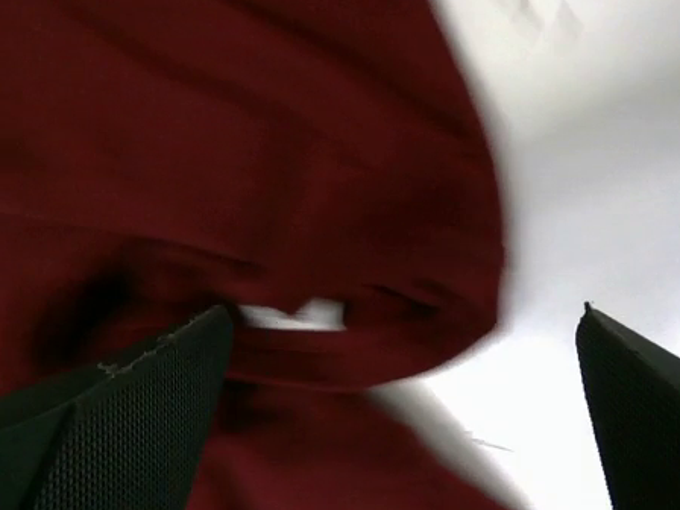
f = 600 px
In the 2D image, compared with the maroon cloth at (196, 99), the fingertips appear lower.
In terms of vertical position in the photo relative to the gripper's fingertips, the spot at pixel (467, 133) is further up.
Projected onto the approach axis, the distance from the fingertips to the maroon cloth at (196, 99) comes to 12.3 centimetres.
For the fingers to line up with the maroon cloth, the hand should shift 9.0 centimetres left.
